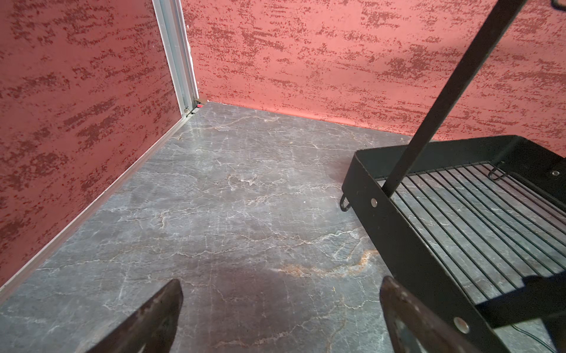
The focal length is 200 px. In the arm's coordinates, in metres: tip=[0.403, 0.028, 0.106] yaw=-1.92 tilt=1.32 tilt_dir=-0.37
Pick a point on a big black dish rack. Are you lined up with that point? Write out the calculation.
Big black dish rack: at (458, 207)
Spot straight below the gripper: (269, 341)
Offset right in the picture ≈ 0.254 m
Offset up in the picture ≈ 0.136 m
Picture right, in the arm's axes = (cos(yaw), sin(yaw)) = (cos(-1.92), sin(-1.92)) = (-0.342, -0.940)
Picture up, in the arm's axes = (-sin(yaw), cos(yaw)) = (0.940, -0.342)
Move = offset right × picture right + offset up × picture up = 0.254 × (-0.342, -0.940) + 0.136 × (0.940, -0.342) = (0.041, -0.285) m
New position = tip + move = (0.403, 0.028) + (0.041, -0.285) = (0.444, -0.257) m
Distance to move = √(0.041² + (-0.285)²) = 0.288 m
Lined up (within 0.02 m)? 0.288 ≥ 0.02, so no
